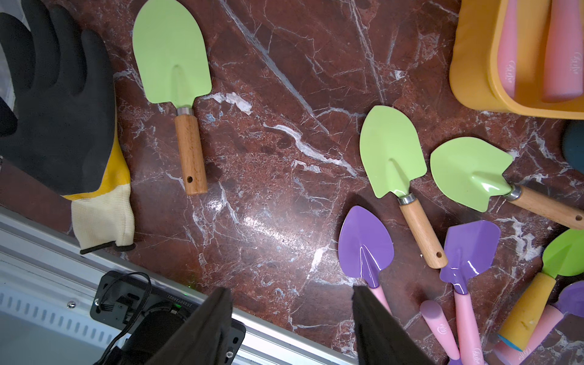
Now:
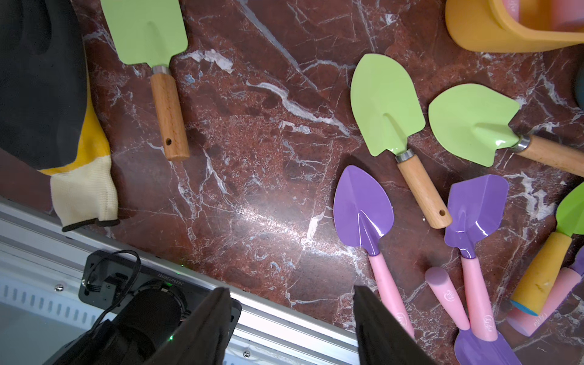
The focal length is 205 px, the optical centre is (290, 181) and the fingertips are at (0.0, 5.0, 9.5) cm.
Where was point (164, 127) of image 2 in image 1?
[186, 165]
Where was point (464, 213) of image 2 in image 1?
[458, 252]
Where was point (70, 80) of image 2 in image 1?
[101, 119]
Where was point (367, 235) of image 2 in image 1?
[369, 269]
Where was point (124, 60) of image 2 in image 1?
[150, 99]
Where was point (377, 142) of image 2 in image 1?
[381, 185]
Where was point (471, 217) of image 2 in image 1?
[465, 256]
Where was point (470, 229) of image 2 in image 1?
[463, 266]
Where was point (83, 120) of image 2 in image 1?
[109, 154]
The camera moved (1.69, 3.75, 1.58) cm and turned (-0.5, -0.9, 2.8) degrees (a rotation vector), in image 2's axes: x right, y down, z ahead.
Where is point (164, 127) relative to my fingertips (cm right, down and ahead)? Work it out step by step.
Match in image 1: (186, 165)
Lens distortion: small
With the camera's turn undone = (186, 165) rotated by (0.5, 0.9, -2.8) degrees = (189, 168)
Parallax in y = 168 - 127 = 41 px
Pixels from centre = 168 - 181 = -13 px
Depth = (focal length · move down - pixels from centre · move ahead) / parallax = (205 · 3.75 - (-13) · 1.58) / 41 = (768.75 - (-20.54)) / 41 = 789.29 / 41 = 19.3 cm
Right of the camera ≈ -11.9 cm
Down from the camera ≈ -4.7 cm
Offset = (right, down, depth) - fingertips = (-11.9, -4.7, 19.3) - (0.0, 5.0, 9.5) = (-11.9, -9.7, 9.8) cm
Is that point where the fingertips would close? no
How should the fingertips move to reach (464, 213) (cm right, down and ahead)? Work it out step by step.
Match in image 1: (458, 252)
Lens distortion: small, but non-square pixels can throw off triangulation
Depth by eye ≈ 23.9 cm
Right of the camera = (x - centre x) · depth / focal length = (464 - 290) · 23.9 / 205 = 20.3 cm
Down from the camera = (y - centre y) · depth / focal length = (213 - 181) · 23.9 / 205 = 3.7 cm
Offset = (right, down, depth) - fingertips = (20.3, 3.7, 23.9) - (0.0, 5.0, 9.5) = (20.3, -1.3, 14.4) cm
Is that point where the fingertips would close? no
